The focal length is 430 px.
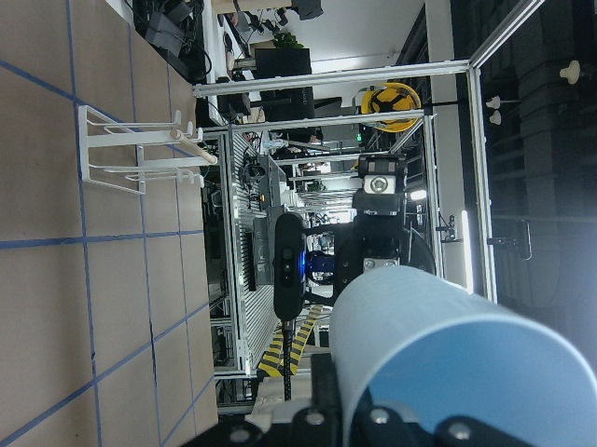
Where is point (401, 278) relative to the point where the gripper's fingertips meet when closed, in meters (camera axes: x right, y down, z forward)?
(0.026, -0.037, 0.007)

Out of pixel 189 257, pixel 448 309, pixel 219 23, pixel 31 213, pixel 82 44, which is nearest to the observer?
pixel 448 309

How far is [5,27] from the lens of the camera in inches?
22.65

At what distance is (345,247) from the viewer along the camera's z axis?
28.3 cm

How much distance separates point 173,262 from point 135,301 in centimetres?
25.1

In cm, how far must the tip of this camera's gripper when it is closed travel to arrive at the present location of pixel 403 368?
3.3

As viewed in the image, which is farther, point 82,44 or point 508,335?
point 82,44

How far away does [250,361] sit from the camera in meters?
2.047

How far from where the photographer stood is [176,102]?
1251mm

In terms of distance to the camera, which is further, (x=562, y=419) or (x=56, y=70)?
(x=56, y=70)

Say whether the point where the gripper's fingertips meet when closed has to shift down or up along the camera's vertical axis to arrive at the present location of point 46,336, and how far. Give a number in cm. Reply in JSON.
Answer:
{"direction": "down", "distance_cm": 10.1}

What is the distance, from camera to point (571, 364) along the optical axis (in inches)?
5.35

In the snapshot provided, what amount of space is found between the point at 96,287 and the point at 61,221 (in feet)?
0.479

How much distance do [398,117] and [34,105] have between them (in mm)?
1595

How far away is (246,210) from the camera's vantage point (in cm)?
216.0

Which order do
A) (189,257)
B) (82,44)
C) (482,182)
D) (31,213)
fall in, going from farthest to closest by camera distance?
(482,182) → (189,257) → (82,44) → (31,213)

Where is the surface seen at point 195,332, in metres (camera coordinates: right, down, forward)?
(-0.311, 0.318, 1.274)

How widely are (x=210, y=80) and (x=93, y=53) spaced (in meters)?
1.164

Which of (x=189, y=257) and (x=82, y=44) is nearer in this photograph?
(x=82, y=44)

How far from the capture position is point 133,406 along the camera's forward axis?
86.2 centimetres

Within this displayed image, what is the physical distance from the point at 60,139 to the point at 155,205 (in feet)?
1.228

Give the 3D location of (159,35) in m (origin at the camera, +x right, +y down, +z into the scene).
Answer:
(-0.387, -0.518, 1.179)

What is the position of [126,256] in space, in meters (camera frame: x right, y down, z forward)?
(-0.354, 0.064, 0.877)

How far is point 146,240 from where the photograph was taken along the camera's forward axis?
3.221 ft

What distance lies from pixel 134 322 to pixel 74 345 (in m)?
0.214

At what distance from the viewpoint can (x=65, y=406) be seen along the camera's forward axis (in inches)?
25.42

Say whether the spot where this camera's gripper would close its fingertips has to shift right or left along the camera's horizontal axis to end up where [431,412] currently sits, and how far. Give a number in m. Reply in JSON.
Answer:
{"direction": "right", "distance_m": 0.040}
